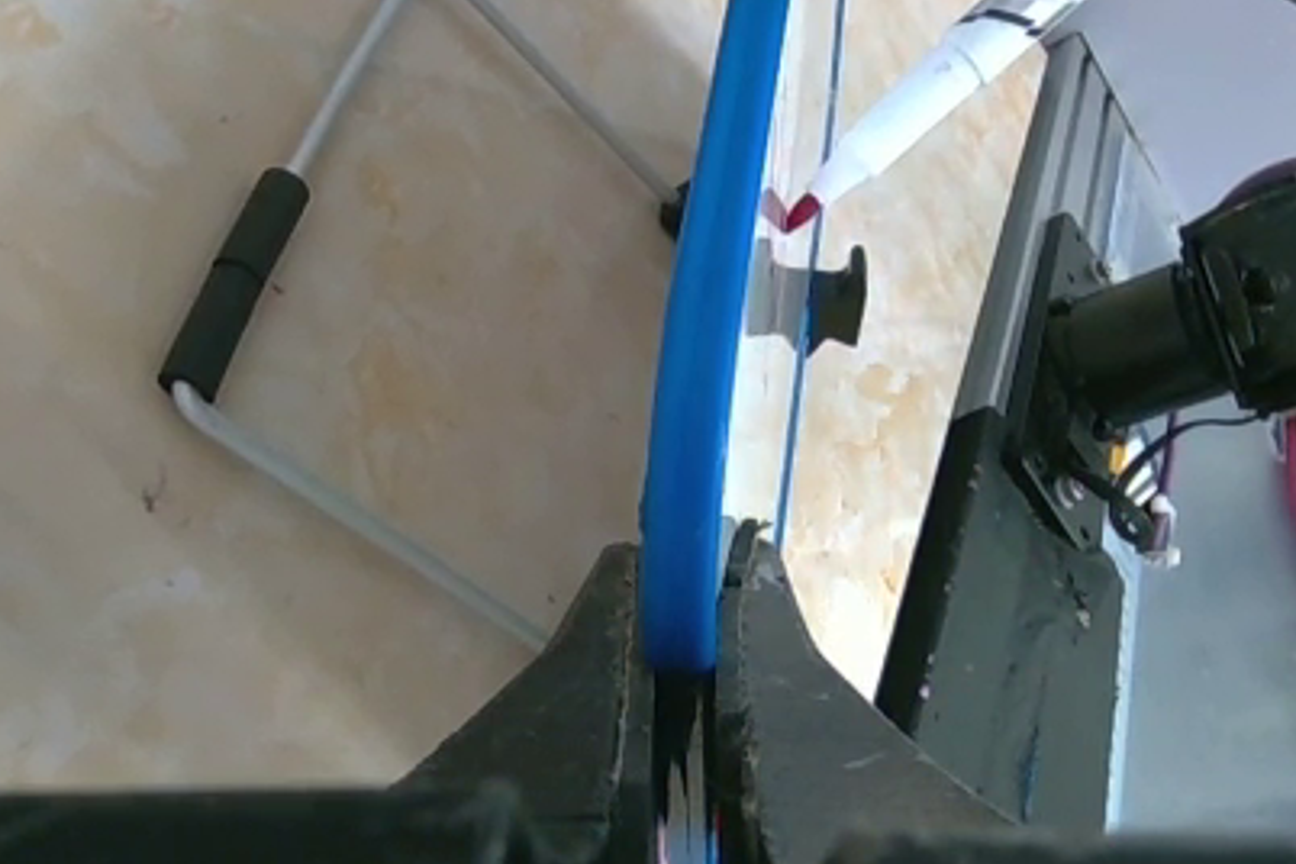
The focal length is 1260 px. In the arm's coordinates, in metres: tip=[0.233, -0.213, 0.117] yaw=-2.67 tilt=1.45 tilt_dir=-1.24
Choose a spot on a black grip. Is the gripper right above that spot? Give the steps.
Black grip: pixel (201, 353)
Where the gripper would land: (216, 738)
Error right in the picture ≈ -0.020 m
Error up in the picture ≈ 0.066 m
Picture right, in the arm's axes = (cos(yaw), sin(yaw)) = (cos(-2.67), sin(-2.67)) = (-0.891, -0.454)
Picture up, in the arm's axes = (-sin(yaw), cos(yaw)) = (0.454, -0.891)
Move = error right × picture right + error up × picture up = -0.020 × (-0.891, -0.454) + 0.066 × (0.454, -0.891) = (0.048, -0.050) m
New position = tip + move = (0.233, -0.213) + (0.048, -0.050) = (0.281, -0.263) m
Length of the move = √(0.048² + (-0.050)²) = 0.069 m
Lined up (within 0.02 m)? 0.069 ≥ 0.02, so no
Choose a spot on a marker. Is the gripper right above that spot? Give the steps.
Marker: pixel (1010, 20)
Where the gripper would land: (216, 738)
Error right in the picture ≈ 0.023 m
Error up in the picture ≈ 0.081 m
Picture right, in the arm's axes = (cos(yaw), sin(yaw)) = (cos(-2.67), sin(-2.67)) = (-0.891, -0.454)
Picture up, in the arm's axes = (-sin(yaw), cos(yaw)) = (0.454, -0.891)
Move = error right × picture right + error up × picture up = 0.023 × (-0.891, -0.454) + 0.081 × (0.454, -0.891) = (0.016, -0.083) m
New position = tip + move = (0.233, -0.213) + (0.016, -0.083) = (0.249, -0.296) m
Length of the move = √(0.016² + (-0.083)²) = 0.085 m
Lined up (within 0.02 m)? 0.085 ≥ 0.02, so no
